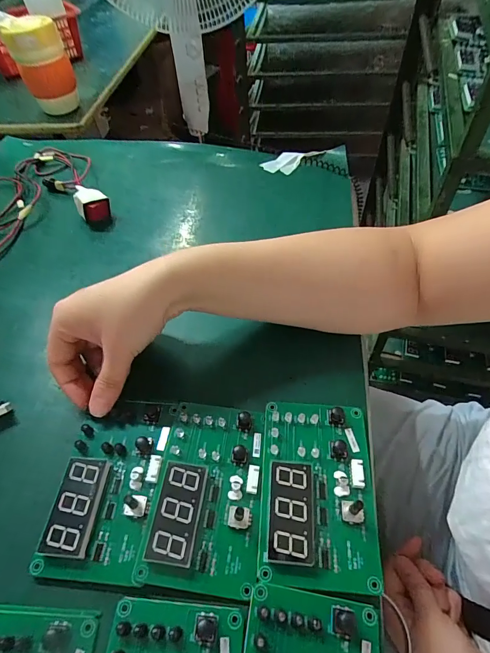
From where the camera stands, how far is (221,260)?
0.272 m

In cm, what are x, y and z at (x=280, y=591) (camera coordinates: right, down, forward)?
(2.1, 16.0, 22.2)

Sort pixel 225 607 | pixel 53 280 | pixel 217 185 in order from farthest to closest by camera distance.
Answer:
pixel 217 185, pixel 53 280, pixel 225 607

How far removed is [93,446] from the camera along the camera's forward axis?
27.8 cm

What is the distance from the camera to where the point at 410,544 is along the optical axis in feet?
1.191

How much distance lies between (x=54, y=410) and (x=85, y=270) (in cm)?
16.8

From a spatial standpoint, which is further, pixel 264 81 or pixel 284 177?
pixel 264 81

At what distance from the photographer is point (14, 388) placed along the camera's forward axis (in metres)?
0.317

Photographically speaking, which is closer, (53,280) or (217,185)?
(53,280)

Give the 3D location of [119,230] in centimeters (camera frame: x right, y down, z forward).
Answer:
(-15.1, -11.6, 44.2)

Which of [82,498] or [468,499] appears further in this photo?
[468,499]

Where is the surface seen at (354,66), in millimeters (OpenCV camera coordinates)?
(456, -1081, 1532)

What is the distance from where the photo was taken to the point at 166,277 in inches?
10.36

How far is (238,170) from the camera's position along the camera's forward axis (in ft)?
1.708

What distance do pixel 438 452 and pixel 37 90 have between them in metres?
0.835

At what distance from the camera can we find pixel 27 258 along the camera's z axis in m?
0.416

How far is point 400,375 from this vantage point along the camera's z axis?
92.8cm

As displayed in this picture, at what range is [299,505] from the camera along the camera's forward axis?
0.244m

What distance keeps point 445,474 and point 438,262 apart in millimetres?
269

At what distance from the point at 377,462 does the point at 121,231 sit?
411 mm

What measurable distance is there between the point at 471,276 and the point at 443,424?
249mm

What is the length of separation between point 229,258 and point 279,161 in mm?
311

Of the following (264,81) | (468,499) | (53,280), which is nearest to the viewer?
(468,499)
